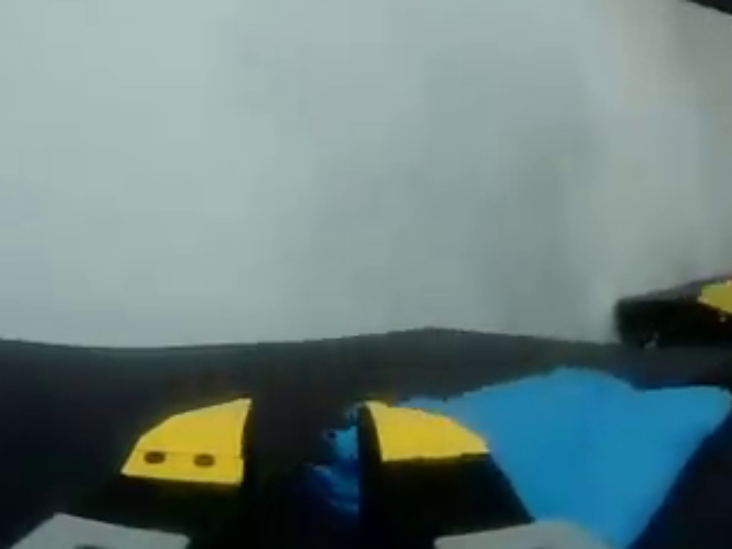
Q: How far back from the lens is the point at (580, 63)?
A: About 117.0 cm
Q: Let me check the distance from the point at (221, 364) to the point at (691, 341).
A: About 119.5 cm
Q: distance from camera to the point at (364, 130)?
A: About 78.1 cm
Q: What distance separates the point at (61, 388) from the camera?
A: About 34.8 cm
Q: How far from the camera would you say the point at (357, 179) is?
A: About 77.8 cm
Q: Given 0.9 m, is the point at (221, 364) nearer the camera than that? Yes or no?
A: Yes
